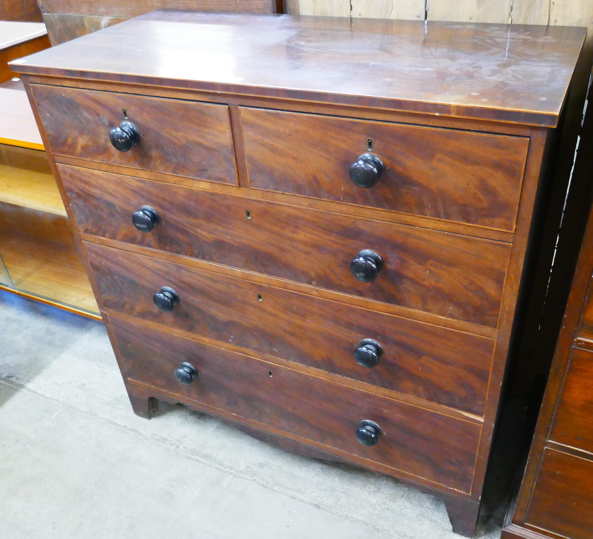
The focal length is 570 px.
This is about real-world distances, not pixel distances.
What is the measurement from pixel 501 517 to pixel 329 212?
849mm

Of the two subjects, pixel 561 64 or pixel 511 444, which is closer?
pixel 561 64

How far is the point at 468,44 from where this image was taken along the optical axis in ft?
3.33

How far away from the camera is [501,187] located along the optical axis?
806mm

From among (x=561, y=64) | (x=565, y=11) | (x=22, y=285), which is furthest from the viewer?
(x=22, y=285)

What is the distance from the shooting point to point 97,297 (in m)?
1.39

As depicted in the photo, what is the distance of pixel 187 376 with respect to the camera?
1354 mm

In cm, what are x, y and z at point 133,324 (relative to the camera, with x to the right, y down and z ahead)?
(-40, 13, 139)

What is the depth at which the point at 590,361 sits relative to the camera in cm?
92

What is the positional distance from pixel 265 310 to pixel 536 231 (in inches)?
21.5

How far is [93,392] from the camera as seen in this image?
1692 mm

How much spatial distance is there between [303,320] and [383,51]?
0.52 metres

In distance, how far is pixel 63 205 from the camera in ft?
5.63

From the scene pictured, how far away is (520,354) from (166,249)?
96cm

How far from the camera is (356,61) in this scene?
967 millimetres

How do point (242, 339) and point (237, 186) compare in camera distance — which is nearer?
point (237, 186)

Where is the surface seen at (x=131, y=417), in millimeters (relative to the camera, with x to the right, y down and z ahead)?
(-466, 419, 1608)

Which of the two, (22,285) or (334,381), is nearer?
(334,381)

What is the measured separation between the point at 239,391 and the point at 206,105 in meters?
0.69

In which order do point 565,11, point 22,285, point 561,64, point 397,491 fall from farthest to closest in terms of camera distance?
point 22,285 → point 397,491 → point 565,11 → point 561,64

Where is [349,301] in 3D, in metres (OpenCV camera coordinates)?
(0.10, 0.06, 1.04)

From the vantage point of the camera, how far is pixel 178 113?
0.98m

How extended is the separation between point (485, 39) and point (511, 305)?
0.49 m
